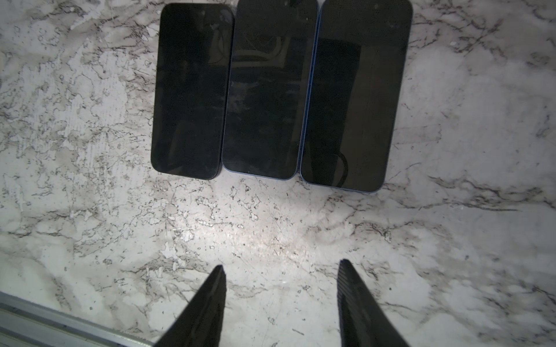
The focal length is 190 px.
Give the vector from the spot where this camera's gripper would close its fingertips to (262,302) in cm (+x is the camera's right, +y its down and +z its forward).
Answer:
(-0.7, 7.3, 9.4)

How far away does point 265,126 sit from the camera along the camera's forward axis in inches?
6.79

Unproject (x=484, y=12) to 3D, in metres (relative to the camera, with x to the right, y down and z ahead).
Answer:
(0.168, -0.114, 0.153)

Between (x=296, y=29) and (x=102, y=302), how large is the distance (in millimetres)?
326

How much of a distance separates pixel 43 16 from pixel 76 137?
12.5cm

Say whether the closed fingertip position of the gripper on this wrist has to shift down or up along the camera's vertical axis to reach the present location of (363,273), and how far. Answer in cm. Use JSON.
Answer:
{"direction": "down", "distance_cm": 4.0}

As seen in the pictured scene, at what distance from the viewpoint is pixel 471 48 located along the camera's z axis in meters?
0.155

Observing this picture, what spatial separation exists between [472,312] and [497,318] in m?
0.019

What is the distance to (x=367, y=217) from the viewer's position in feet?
0.564

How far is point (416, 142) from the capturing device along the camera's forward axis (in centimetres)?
16.4

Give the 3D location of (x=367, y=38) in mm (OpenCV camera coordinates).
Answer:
(78, -96, 156)

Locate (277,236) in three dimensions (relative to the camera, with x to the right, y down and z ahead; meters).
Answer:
(0.007, 0.062, 0.183)

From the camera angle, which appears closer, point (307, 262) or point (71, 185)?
point (307, 262)

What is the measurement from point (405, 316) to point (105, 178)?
12.45 inches

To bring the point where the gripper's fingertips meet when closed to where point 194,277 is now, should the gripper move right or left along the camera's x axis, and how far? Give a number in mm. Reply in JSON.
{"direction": "left", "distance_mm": 76}

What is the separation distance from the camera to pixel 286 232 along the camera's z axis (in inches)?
7.17

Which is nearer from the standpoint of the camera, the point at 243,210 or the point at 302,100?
the point at 302,100

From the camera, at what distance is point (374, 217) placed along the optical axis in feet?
0.561

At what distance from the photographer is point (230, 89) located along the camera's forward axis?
0.175m

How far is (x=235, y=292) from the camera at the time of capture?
192 mm

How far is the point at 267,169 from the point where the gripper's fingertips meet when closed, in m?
0.093

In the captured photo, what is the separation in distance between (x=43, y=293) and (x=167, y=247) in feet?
0.553

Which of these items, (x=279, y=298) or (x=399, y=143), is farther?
(x=279, y=298)

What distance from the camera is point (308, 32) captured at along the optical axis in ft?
0.532

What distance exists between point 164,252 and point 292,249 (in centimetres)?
13.0
